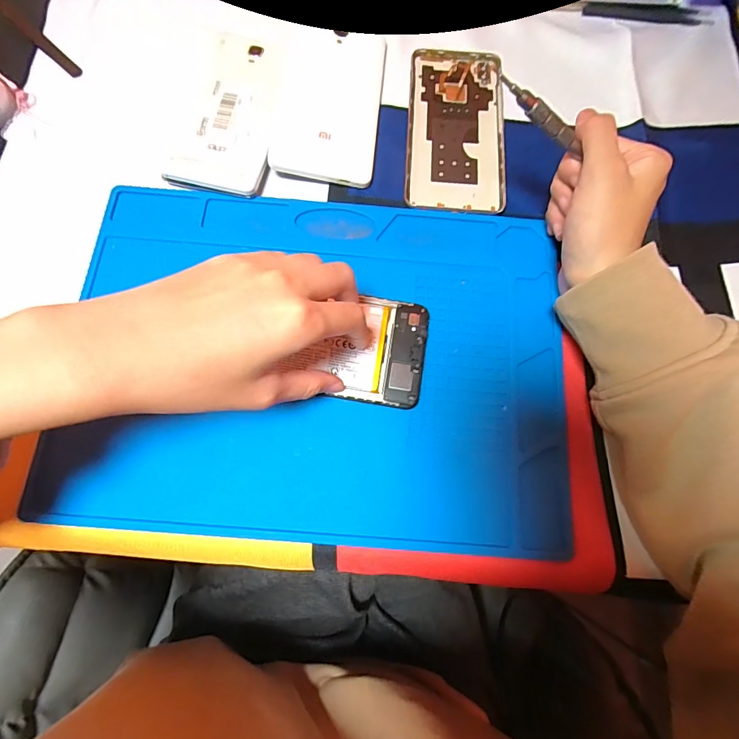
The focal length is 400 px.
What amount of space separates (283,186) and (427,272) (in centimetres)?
12.6

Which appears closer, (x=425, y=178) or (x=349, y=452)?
(x=349, y=452)

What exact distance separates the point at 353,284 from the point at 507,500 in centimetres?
15.9

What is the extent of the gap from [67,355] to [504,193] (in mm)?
287

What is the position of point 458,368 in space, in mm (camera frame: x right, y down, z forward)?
(59, -1, 264)

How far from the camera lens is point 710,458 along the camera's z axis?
0.204 m

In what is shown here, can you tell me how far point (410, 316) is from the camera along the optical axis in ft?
0.860

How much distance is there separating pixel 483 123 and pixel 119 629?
23.76 inches

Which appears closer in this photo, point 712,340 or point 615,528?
point 712,340

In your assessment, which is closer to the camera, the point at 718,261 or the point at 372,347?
the point at 372,347

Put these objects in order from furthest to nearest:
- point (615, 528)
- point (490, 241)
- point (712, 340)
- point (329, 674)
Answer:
1. point (329, 674)
2. point (490, 241)
3. point (615, 528)
4. point (712, 340)

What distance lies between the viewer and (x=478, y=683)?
408mm

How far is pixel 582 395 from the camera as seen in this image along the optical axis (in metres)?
0.257

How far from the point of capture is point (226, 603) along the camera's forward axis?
0.359 m

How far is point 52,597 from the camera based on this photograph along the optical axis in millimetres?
394

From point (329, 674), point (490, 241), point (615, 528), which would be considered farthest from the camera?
point (329, 674)

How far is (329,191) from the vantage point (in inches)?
11.68

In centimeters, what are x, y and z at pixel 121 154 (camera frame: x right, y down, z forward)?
(-18.3, -15.8, 29.4)

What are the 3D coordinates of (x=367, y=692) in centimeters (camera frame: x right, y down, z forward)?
(-0.1, 23.7, 29.2)

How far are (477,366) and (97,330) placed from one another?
20.9cm

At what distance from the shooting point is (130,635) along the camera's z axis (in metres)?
0.437

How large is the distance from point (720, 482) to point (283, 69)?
39.5cm

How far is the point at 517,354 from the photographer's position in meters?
0.265
